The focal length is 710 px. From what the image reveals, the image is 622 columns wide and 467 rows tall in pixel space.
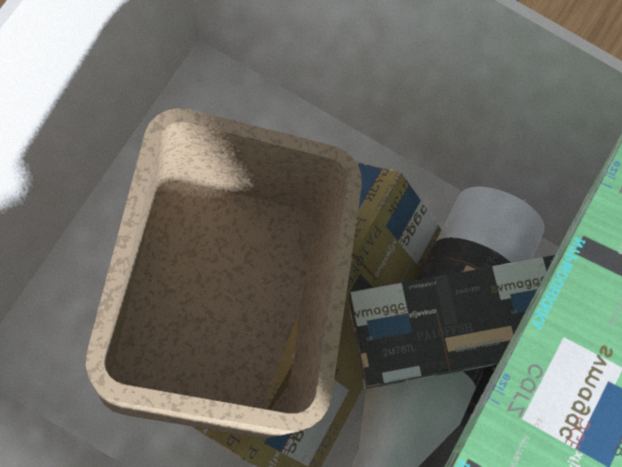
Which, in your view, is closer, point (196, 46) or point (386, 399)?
point (386, 399)

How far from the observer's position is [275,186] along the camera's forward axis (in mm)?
404

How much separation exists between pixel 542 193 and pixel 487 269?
125 mm

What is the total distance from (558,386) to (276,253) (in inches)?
9.26

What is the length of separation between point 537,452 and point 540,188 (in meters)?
0.302

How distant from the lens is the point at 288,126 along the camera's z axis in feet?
1.774

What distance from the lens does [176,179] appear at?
0.415 m

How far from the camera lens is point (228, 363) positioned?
39.2 cm

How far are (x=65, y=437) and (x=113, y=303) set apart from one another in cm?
18.3

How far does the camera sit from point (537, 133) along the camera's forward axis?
416mm

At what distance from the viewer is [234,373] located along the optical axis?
39.1 cm

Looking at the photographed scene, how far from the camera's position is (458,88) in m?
0.417

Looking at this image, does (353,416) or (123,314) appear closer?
(123,314)

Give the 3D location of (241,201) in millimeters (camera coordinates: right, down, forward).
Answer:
(-41, -19, 422)

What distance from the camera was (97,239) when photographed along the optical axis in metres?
0.508

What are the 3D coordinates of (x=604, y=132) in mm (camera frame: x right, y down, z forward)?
(158, -54, 379)

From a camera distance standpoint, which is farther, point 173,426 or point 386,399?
point 173,426
